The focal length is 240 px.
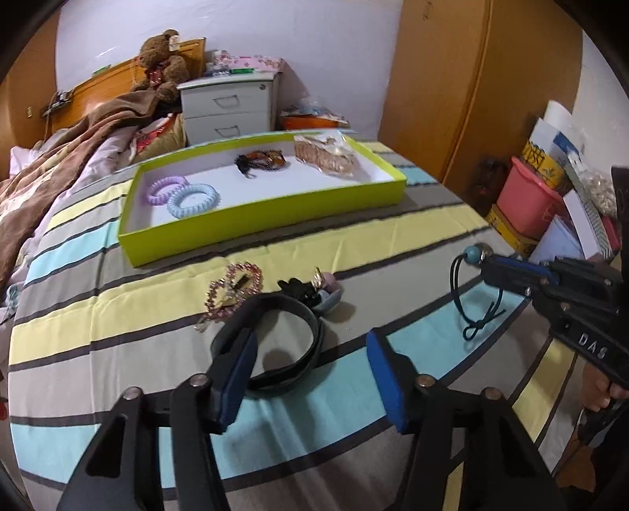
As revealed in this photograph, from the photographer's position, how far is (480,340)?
0.149 metres

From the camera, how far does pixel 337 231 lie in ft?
0.692

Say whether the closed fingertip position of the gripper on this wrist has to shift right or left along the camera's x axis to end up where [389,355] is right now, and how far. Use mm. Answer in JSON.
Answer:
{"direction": "right", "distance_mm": 33}

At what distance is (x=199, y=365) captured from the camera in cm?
12.4

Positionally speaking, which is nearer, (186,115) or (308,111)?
(186,115)

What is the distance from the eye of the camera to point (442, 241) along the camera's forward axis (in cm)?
22.0

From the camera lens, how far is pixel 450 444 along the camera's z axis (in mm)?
45

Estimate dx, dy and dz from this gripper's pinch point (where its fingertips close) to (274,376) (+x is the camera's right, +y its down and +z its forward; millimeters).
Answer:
(-18, 18, -18)

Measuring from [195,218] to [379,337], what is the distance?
14.5 cm

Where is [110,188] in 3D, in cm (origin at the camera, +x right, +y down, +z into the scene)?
(-29.0, -11.9, 24.4)

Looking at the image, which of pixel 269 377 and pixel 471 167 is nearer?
pixel 269 377

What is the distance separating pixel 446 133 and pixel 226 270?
2.684 ft

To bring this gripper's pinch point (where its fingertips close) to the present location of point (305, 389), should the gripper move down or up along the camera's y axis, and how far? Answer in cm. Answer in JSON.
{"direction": "down", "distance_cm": 3.1}

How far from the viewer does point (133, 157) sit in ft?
1.939

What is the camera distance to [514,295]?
182 mm

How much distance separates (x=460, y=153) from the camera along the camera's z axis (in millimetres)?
610

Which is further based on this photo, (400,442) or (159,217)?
(159,217)

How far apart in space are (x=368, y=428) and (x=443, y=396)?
0.208 ft

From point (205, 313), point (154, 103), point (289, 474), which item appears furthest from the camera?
point (154, 103)

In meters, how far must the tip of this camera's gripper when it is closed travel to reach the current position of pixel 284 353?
0.022

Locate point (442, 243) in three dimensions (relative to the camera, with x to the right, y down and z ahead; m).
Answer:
(0.133, -0.027, 0.217)

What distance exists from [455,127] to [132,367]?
88.6 centimetres

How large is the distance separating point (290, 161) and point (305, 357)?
0.257m

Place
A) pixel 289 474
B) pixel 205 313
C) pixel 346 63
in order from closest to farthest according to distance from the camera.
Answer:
pixel 289 474, pixel 205 313, pixel 346 63

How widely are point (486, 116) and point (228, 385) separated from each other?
0.892 m

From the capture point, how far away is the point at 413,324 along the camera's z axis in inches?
6.14

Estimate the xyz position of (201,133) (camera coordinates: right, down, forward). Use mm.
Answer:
(-478, -596, 851)
